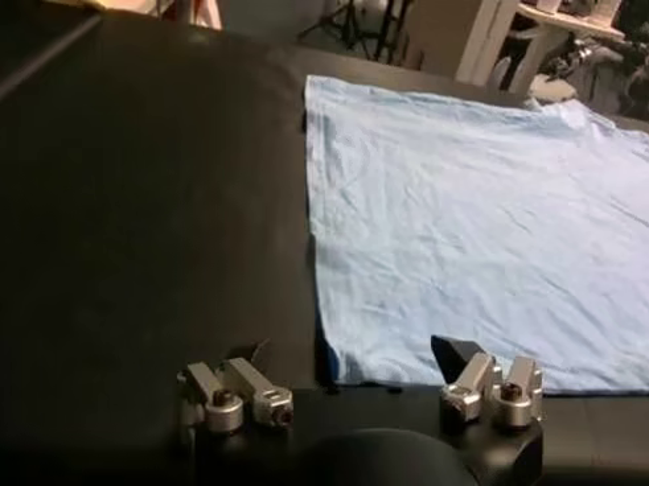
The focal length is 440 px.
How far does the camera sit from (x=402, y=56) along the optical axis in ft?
6.287

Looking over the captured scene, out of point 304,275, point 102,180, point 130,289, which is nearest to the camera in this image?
point 130,289

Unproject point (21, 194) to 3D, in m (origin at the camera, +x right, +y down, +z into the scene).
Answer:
(-0.207, -0.033, 0.301)

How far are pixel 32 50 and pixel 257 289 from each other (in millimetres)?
394

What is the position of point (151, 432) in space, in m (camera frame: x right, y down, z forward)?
(-0.081, 0.088, 0.203)

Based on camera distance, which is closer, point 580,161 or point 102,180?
point 102,180

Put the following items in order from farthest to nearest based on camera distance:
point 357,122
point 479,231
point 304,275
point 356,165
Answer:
point 357,122
point 356,165
point 479,231
point 304,275

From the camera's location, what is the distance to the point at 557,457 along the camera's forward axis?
0.755 feet

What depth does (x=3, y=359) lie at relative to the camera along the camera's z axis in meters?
0.215

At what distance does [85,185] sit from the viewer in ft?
1.051

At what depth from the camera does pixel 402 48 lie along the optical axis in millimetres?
1922

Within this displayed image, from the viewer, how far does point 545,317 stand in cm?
30.2

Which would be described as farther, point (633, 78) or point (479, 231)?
point (633, 78)

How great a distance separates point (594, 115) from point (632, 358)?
20.58 inches

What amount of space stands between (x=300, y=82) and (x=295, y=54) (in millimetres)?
91

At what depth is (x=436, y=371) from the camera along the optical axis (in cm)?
24.6

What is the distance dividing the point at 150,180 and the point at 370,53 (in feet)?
10.718

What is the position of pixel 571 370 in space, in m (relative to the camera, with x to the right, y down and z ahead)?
(0.158, 0.082, 0.271)

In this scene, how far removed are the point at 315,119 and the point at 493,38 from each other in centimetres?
108.6

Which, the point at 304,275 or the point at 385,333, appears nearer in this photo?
the point at 385,333

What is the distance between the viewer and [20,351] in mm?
219

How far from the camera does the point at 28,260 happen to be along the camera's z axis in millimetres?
261

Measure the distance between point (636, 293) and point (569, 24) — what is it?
129.7 cm
